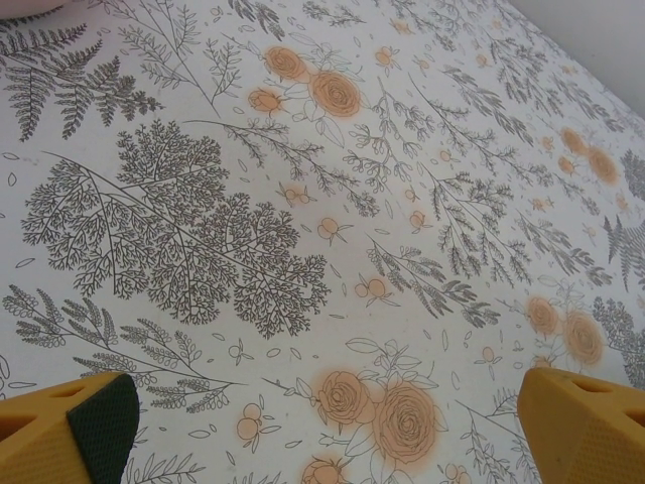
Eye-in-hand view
[request] How far in the gripper's pointing direction does the flowered table cloth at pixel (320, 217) lie beyond the fingertips?
[a] 63 centimetres [b] 16 centimetres [c] 32 centimetres
[reply] b
